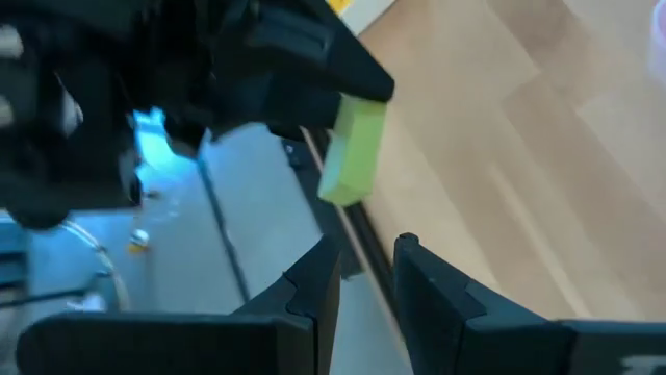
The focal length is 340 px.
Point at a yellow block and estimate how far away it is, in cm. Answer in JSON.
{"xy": [350, 165], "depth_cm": 14.6}
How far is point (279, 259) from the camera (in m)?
1.67
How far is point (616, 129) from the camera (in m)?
0.30
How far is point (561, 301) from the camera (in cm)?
30.9
